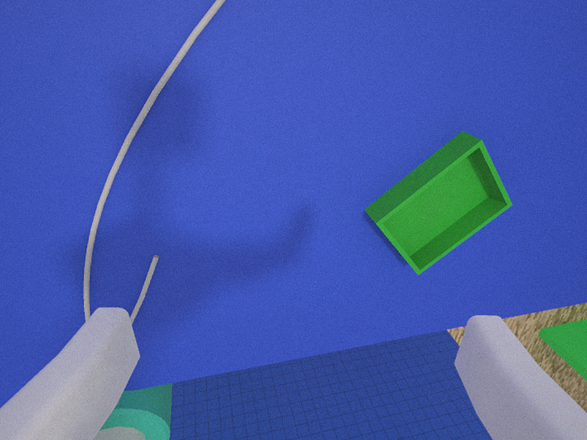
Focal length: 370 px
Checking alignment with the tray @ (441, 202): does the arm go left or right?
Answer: Right
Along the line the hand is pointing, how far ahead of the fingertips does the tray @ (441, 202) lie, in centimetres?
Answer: 18.9 cm
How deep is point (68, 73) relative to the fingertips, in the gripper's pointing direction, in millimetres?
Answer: 126 mm
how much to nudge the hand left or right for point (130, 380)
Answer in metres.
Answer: Left 0.145 m
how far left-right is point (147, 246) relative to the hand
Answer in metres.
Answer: Left 0.107 m
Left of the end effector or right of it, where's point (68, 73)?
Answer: Left
